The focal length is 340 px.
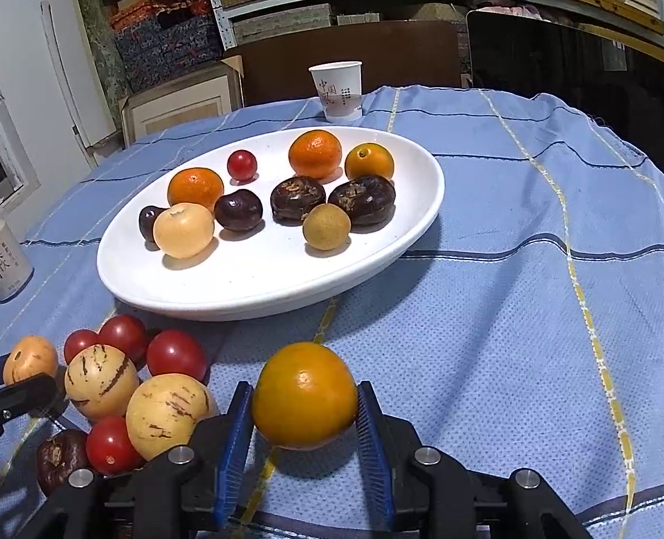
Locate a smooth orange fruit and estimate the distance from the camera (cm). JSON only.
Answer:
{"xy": [305, 395], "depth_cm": 9.9}

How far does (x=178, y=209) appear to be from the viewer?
21.5 cm

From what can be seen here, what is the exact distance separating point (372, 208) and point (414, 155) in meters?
0.076

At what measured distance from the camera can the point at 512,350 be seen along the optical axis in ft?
0.465

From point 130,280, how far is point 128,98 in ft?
5.302

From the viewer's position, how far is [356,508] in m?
0.104

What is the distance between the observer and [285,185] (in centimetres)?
24.2

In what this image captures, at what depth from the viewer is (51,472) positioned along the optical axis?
0.098 metres

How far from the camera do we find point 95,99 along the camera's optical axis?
1181 millimetres

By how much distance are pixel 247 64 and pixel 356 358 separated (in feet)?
4.499

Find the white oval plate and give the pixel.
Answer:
(248, 287)

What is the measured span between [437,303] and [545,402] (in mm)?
77

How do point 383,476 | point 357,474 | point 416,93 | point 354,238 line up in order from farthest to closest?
point 416,93
point 354,238
point 357,474
point 383,476

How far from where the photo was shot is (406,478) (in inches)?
2.62

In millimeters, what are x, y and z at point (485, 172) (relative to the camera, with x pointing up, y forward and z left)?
(93, 289, -144)

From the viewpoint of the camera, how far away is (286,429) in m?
0.097

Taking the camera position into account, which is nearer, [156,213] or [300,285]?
[300,285]

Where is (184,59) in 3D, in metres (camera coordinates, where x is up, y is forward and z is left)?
(0.982, 1.241, 0.636)

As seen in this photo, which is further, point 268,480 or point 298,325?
point 298,325

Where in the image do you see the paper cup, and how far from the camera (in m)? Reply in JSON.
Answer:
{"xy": [336, 91], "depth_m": 0.423}
